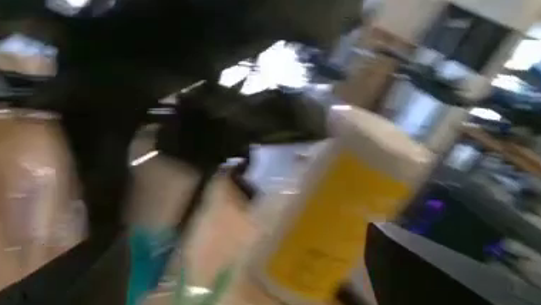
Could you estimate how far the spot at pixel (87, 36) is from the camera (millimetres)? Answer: 153 mm
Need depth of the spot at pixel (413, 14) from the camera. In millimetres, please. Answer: 5033 mm
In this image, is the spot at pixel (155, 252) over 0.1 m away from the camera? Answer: yes
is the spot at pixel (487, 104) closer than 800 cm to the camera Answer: yes
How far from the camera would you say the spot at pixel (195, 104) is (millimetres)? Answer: 194 mm
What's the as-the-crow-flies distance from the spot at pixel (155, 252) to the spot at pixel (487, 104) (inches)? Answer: 165.4 in
